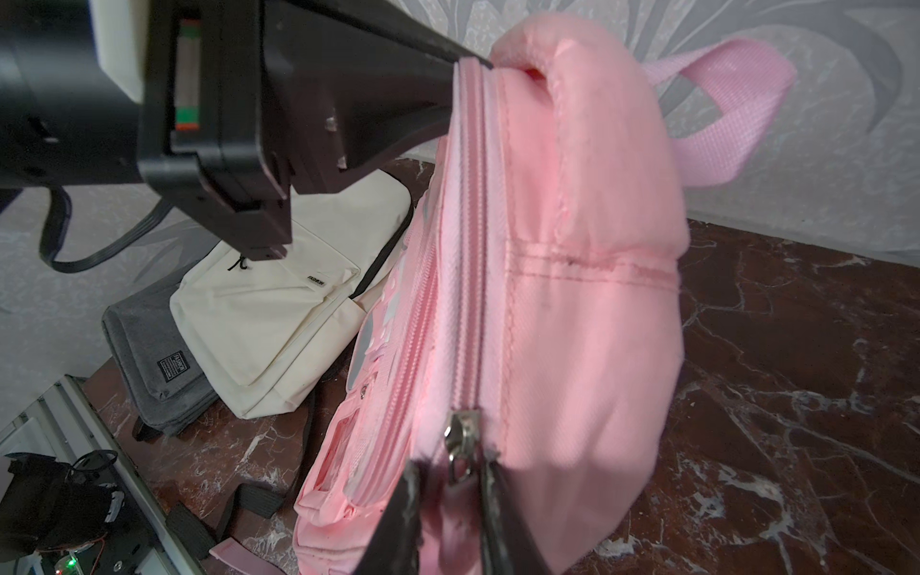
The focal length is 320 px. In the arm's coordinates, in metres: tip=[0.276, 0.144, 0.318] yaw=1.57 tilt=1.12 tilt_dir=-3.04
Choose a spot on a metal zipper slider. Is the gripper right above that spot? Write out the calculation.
Metal zipper slider: pixel (461, 434)
Where the gripper would land: (451, 474)
Offset right in the image ~ 0.007 m
Offset up in the image ~ 0.004 m
Image right, in the arm's axes = (cos(yaw), sin(yaw)) = (cos(1.57), sin(1.57)) = (0.001, 1.000)
Image up, in the arm's axes = (-sin(yaw), cos(yaw)) = (-1.000, 0.001)
Move = offset right * image right + offset up * image up = 0.007 * (0.001, 1.000) + 0.004 * (-1.000, 0.001) = (-0.004, 0.007) m
Goal = tip + move = (0.276, 0.144) + (-0.004, 0.007) = (0.272, 0.151) m
Distance to move = sqrt((-0.004)**2 + 0.007**2) = 0.008 m
Lined up (within 0.02 m)? 0.008 < 0.02, so yes
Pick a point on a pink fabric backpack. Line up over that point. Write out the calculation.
Pink fabric backpack: pixel (522, 324)
Where the gripper would land: (451, 474)
Offset right in the image ~ 0.025 m
Offset up in the image ~ 0.027 m
Image right, in the arm's axes = (cos(yaw), sin(yaw)) = (cos(1.57), sin(1.57)) = (0.001, 1.000)
Image up, in the arm's axes = (-sin(yaw), cos(yaw)) = (-1.000, 0.001)
Move = offset right * image right + offset up * image up = 0.025 * (0.001, 1.000) + 0.027 * (-1.000, 0.001) = (-0.027, 0.025) m
Goal = tip + move = (0.276, 0.144) + (-0.027, 0.025) = (0.249, 0.169) m
Distance to move = sqrt((-0.027)**2 + 0.025**2) = 0.037 m
Lined up before moving (within 0.02 m)? 0.037 >= 0.02, so no
